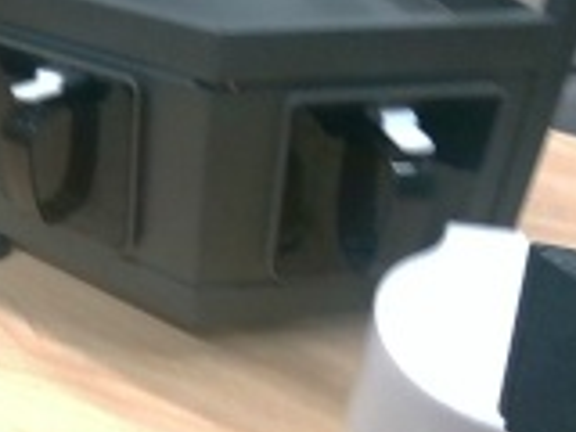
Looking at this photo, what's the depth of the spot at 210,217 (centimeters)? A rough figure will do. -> Estimated at 33 centimeters.
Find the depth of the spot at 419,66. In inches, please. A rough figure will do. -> Its depth is about 13 inches.
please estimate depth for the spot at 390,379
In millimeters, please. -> Looks like 192 millimeters.
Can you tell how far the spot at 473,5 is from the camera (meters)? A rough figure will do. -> I'd say 0.38 meters.
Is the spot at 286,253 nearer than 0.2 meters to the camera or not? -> No
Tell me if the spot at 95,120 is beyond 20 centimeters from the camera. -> Yes
